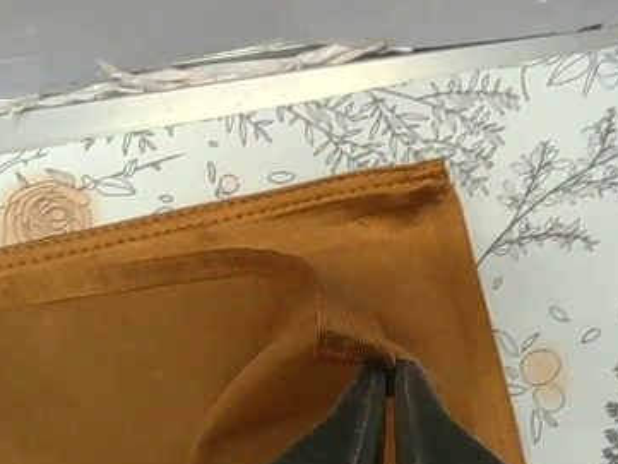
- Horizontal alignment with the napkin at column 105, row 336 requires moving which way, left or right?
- Left!
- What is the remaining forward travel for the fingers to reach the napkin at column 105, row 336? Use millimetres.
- Approximately 36 millimetres.
